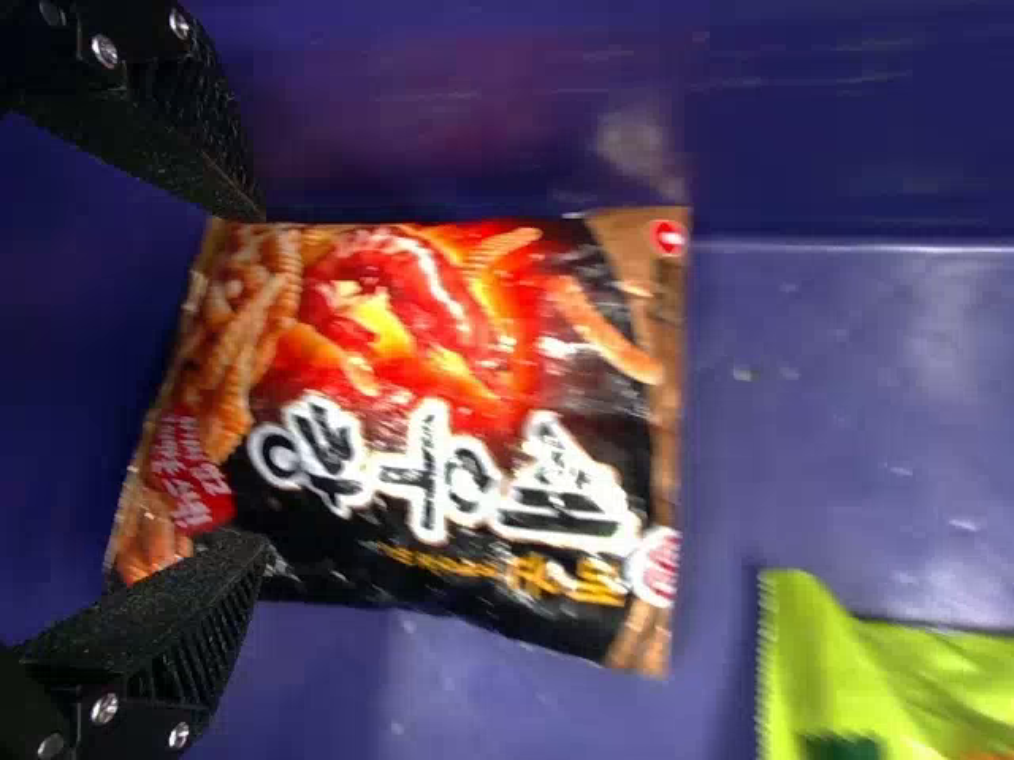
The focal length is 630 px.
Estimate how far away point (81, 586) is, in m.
0.237
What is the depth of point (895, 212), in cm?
22.8
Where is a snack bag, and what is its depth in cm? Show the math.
Position in the image: (458, 333)
Edges: (388, 603), (453, 223)
Apparent span = sqrt((453 - 388)^2 + (603 - 223)^2) = 386 px
Actual span ≈ 13.9 cm
Depth = focal length * actual span / apparent span = 630 * 13.9 / 386 = 22.7 cm
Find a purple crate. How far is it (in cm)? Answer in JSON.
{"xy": [870, 429], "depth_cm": 22.7}
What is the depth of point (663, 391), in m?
0.209
